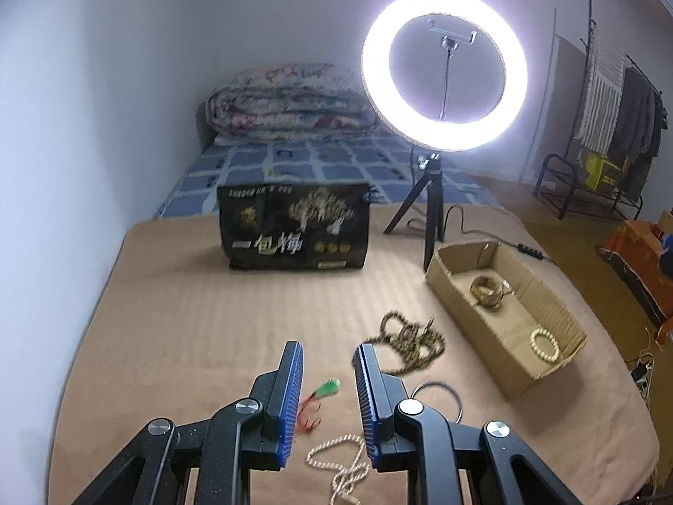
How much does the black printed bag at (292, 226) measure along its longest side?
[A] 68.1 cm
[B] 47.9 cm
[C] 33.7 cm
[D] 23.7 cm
D
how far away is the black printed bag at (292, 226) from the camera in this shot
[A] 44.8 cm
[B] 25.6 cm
A
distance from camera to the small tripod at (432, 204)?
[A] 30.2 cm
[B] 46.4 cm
B
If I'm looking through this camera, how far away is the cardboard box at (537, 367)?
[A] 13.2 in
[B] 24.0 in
A
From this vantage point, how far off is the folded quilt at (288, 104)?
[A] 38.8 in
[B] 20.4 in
A
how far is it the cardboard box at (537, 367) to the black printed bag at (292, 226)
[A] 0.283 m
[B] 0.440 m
B
